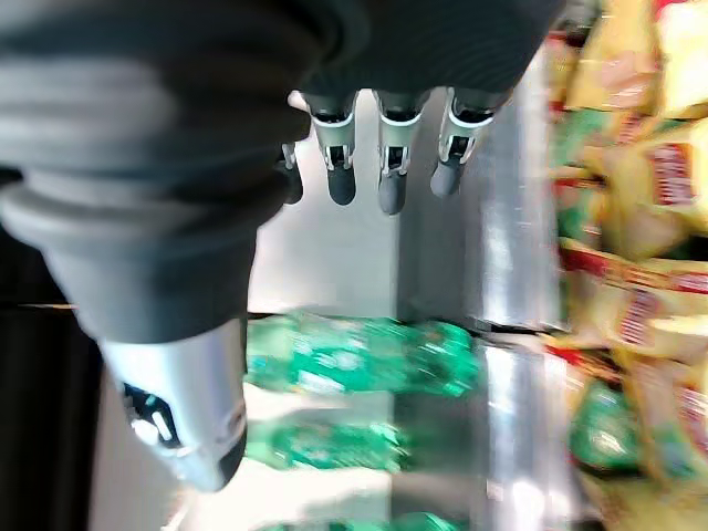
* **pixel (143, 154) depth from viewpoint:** 4.5 cm
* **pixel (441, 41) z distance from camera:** 7.4 cm
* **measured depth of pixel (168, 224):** 5.0 cm
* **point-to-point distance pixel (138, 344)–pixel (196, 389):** 1.4 cm
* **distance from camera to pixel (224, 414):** 7.4 cm
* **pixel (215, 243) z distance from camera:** 5.6 cm
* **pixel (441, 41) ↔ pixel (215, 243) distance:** 6.3 cm
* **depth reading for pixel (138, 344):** 6.1 cm
